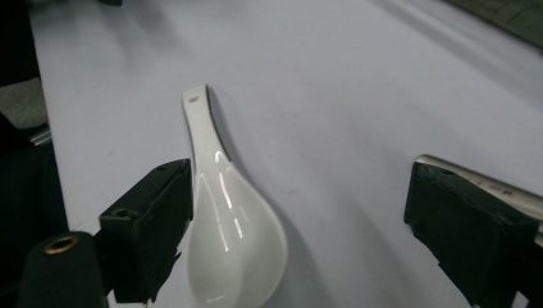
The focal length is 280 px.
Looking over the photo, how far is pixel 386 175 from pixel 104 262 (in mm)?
115

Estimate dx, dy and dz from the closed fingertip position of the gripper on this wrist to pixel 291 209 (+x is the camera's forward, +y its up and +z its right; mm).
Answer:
(18, -17, 1)

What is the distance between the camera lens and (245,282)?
4.65 inches

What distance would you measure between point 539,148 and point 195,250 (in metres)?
0.16

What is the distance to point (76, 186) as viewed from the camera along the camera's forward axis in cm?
15.9

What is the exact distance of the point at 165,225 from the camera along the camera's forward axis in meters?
0.07

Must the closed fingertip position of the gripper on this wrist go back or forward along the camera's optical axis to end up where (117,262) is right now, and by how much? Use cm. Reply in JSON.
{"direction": "back", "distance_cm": 5.1}

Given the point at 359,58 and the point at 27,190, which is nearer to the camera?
the point at 359,58

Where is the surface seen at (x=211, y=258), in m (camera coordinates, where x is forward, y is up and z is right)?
(0.125, -0.046, -0.026)

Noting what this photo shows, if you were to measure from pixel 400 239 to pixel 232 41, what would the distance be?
0.16 m

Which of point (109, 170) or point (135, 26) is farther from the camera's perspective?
point (135, 26)

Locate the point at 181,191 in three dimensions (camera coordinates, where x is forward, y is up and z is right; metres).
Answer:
(0.082, -0.011, -0.026)

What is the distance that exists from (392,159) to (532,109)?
0.234 feet

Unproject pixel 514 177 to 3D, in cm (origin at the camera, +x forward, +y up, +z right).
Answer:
(11.9, -1.0, 10.5)

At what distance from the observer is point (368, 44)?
172 mm

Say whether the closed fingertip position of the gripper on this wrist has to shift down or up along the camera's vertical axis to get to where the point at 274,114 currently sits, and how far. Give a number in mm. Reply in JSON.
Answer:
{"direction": "up", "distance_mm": 31}

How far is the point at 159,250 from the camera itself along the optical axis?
7.0cm

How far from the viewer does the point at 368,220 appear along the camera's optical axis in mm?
121

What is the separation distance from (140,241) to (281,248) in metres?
0.07

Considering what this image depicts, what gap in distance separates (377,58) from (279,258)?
0.416 ft

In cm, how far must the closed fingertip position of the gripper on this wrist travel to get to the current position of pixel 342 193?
3.1

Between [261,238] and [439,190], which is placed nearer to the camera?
[439,190]

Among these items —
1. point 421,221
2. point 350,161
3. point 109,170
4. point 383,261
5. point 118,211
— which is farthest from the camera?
point 109,170

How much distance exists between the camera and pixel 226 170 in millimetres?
144

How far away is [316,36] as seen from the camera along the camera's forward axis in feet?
0.60

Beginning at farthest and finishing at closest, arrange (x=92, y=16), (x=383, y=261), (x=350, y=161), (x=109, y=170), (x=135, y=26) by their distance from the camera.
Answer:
(x=92, y=16), (x=135, y=26), (x=109, y=170), (x=350, y=161), (x=383, y=261)

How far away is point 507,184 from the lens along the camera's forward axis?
0.12 metres
